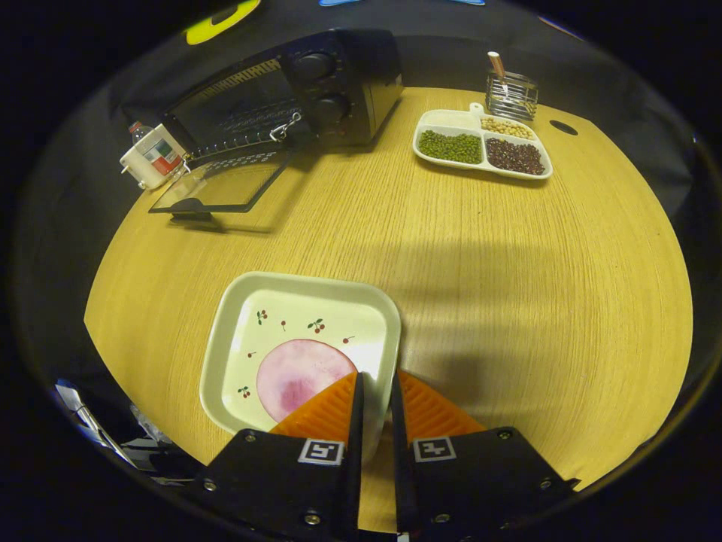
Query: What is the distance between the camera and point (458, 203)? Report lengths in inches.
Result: 7.4 inches
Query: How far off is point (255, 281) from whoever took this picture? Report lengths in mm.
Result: 183 millimeters
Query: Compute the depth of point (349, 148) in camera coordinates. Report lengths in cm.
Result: 26.7 centimeters
